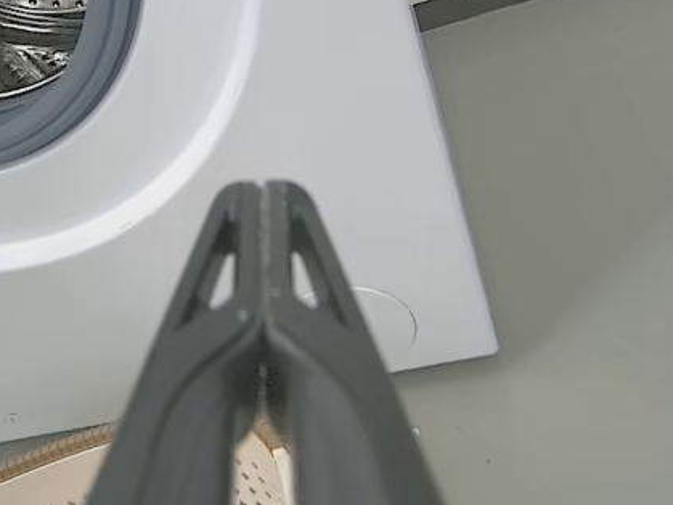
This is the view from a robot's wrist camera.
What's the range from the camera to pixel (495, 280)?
About 0.76 meters.
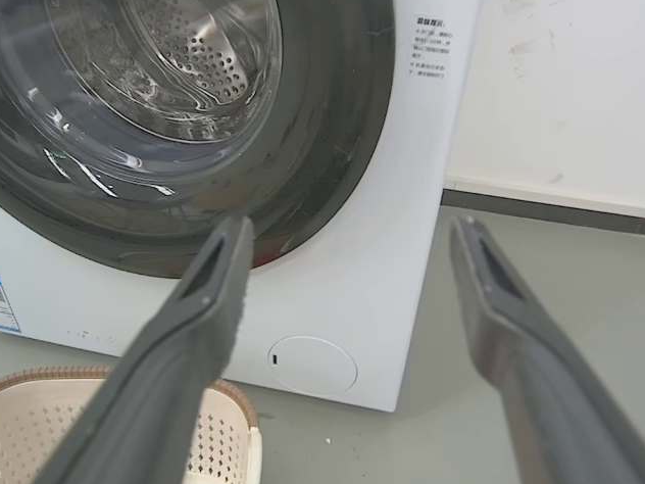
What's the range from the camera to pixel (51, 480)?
About 0.06 meters.
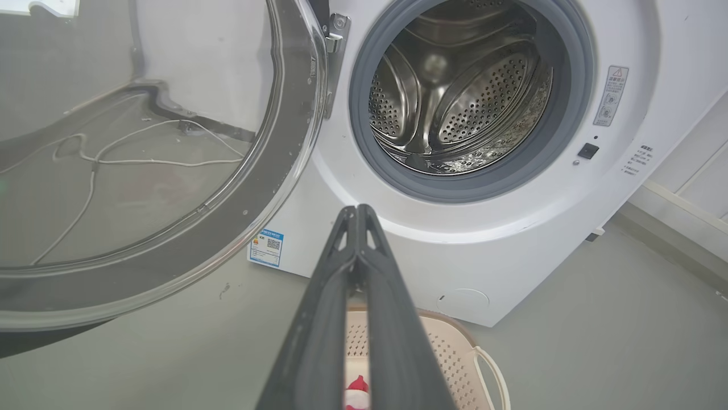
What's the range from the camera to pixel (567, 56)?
About 0.35 meters.
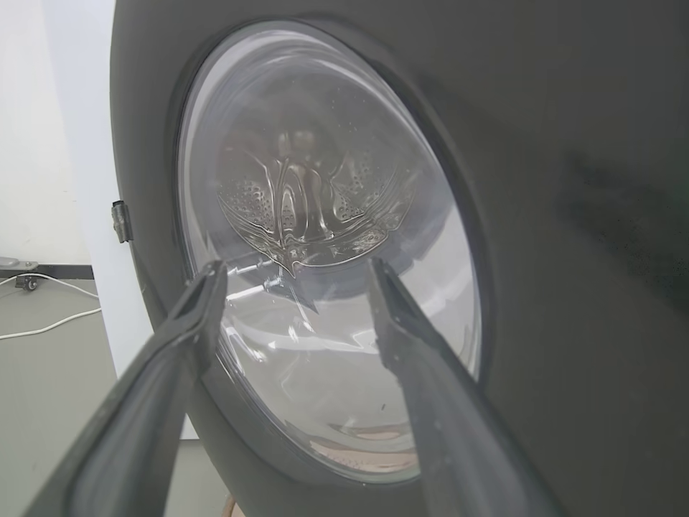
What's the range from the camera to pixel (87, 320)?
About 0.87 meters.
